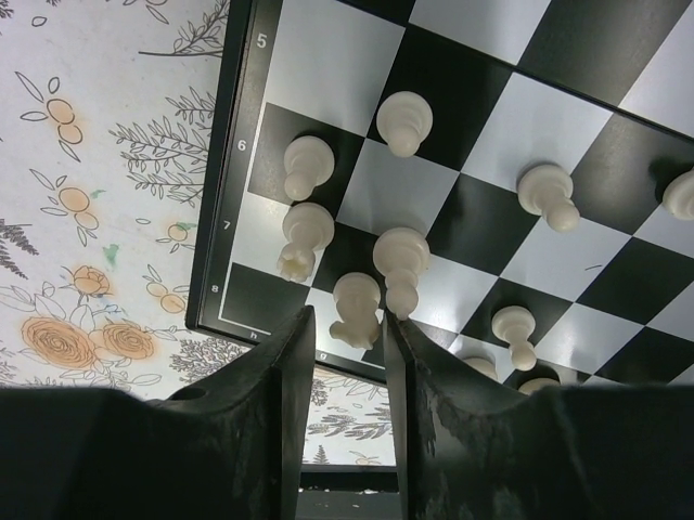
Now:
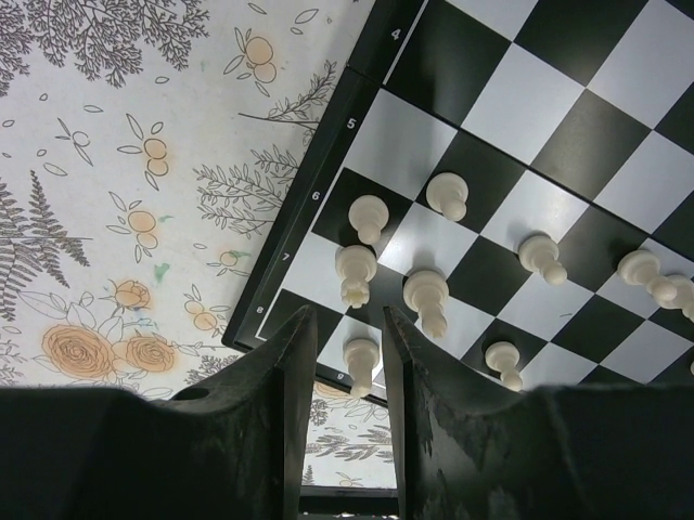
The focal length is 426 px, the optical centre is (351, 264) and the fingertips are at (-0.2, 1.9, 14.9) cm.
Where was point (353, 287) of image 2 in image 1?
[289, 257]
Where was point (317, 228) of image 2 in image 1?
[253, 186]
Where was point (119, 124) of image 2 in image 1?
[12, 85]
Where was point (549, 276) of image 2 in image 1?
[554, 220]
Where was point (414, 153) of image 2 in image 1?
[353, 70]
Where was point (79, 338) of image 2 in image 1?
[55, 329]
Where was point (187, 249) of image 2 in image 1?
[130, 226]
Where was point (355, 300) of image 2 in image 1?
[296, 273]
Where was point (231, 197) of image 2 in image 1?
[160, 160]
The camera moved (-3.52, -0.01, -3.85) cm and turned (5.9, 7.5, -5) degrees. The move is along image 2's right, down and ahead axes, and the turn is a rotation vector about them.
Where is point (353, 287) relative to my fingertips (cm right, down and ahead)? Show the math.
Match in image 1: (289, 257)
Lens distortion: small
Corrected for the turn = (289, 257) rotated by (-5.9, -7.5, 5) degrees = (229, 293)
Shift in x = 229 − 353 = -124 px
Pixels from centre = 229 − 351 = -122 px
Depth = (focal length × move right − pixels from centre × move ahead) / shift = (426 × (-3.52) − (-122) × (-3.85)) / (-124) = (-1499.52 − 469.7) / (-124) = -1969.22 / (-124) = 15.9 cm
Right of the camera = (x − centre x) × depth / focal length = (353 − 351) × 15.9 / 426 = 0.1 cm
Down from the camera = (y − centre y) × depth / focal length = (287 − 264) × 15.9 / 426 = 0.9 cm
From the fingertips = (right, down, depth) − fingertips = (0.1, 0.9, 15.9) − (-0.2, 1.9, 14.9) = (0.3, -1.0, 1.0) cm
Between the fingers? maybe
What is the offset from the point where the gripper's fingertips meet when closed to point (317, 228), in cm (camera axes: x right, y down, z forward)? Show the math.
Match in image 1: (253, 186)
Lens distortion: small
Corrected for the turn = (253, 186) rotated by (-5.9, -7.5, 5) degrees = (200, 218)
Shift in x = 200 − 317 = -117 px
Pixels from centre = 200 − 351 = -151 px
Depth = (focal length × move right − pixels from centre × move ahead) / shift = (426 × (-3.52) − (-151) × (-3.85)) / (-117) = (-1499.52 − 581.35) / (-117) = -2080.87 / (-117) = 17.8 cm
Right of the camera = (x − centre x) × depth / focal length = (317 − 351) × 17.8 / 426 = -1.4 cm
Down from the camera = (y − centre y) × depth / focal length = (228 − 264) × 17.8 / 426 = -1.5 cm
From the fingertips = (right, down, depth) − fingertips = (-1.4, -1.5, 17.8) − (-0.2, 1.9, 14.9) = (-1.2, -3.4, 2.9) cm
Between the fingers? no
